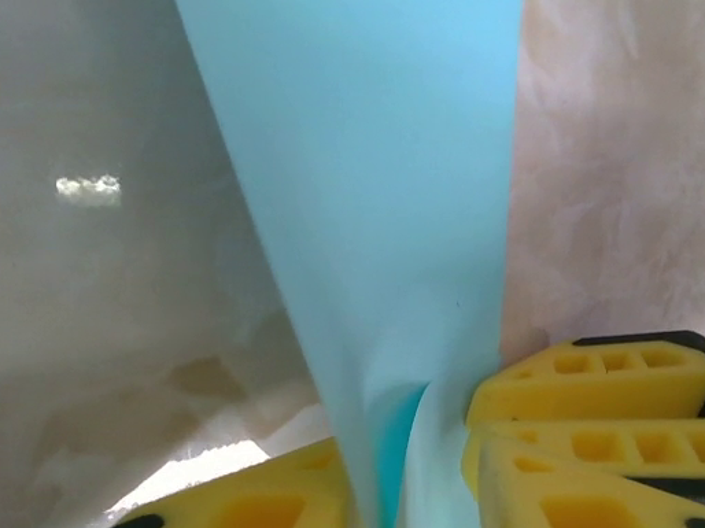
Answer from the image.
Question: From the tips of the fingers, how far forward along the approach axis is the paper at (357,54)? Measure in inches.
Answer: 1.6 inches

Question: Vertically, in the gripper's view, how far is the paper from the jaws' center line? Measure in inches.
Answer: 2.5 inches up

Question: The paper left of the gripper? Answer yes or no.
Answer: yes

